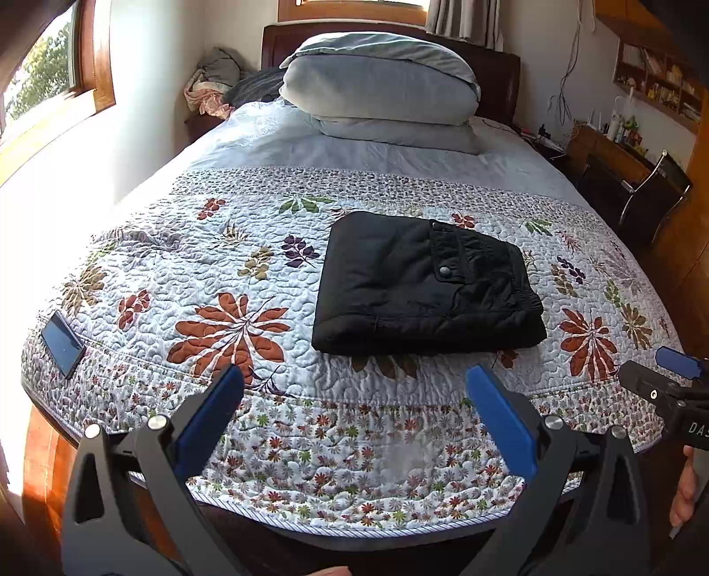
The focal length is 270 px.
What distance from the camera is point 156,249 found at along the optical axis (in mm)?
447

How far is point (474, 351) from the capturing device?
1.154 feet

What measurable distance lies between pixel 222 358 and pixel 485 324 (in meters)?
0.335

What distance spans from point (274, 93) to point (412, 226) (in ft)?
4.810

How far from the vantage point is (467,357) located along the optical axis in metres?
0.351

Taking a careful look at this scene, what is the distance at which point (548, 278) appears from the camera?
0.465 m

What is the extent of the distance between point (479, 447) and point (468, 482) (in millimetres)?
47

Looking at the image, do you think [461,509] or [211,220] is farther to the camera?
[211,220]

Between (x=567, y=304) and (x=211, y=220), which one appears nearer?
(x=567, y=304)

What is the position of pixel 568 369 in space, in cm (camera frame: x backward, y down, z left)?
(-32.9, 12.7, -34.4)

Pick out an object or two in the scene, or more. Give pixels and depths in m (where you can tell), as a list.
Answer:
- dark phone [62, 341]
- flowered quilt [222, 275]: 0.418 m
- window [40, 80]

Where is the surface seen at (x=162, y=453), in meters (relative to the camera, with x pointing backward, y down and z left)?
(-0.052, 0.045, 0.055)

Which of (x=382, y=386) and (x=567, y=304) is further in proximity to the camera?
(x=567, y=304)

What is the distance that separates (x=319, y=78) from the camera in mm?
690

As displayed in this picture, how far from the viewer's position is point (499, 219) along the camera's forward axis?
2.010 feet

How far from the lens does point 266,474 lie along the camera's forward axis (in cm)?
23.6

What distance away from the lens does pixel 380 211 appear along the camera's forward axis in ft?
1.999

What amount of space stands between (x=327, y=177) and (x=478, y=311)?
55.9cm
